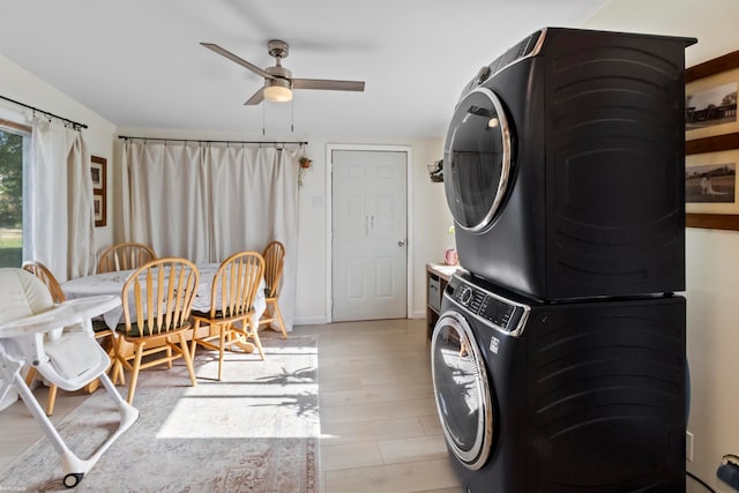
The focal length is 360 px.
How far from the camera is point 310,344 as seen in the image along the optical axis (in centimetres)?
350

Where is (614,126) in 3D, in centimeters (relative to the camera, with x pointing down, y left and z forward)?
(-37, -75, 112)

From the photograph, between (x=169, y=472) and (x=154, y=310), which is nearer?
(x=169, y=472)

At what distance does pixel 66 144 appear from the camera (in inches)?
112

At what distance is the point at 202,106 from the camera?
123 inches

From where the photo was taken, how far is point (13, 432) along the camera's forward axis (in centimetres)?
204

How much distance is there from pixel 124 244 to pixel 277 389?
225cm

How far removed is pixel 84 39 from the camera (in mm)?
2014

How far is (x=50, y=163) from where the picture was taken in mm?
2656

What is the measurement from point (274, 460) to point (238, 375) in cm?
110

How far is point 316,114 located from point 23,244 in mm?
2470

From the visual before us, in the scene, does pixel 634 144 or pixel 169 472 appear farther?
pixel 169 472

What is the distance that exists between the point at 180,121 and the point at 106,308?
2.38 metres

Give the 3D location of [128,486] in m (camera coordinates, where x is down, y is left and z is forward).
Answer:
(1.08, 1.08, 1.63)

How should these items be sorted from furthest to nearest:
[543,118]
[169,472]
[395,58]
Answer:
[395,58], [169,472], [543,118]

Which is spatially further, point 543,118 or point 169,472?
point 169,472

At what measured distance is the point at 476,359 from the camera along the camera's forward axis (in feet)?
4.06

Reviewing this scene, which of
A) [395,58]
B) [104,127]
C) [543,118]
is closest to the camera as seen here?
[543,118]

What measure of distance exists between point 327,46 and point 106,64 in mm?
1450

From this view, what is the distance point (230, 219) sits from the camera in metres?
3.97

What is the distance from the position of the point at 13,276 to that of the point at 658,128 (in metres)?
2.85

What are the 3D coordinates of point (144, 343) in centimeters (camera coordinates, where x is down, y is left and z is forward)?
(64, 147, 239)

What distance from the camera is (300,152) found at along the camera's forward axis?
404cm
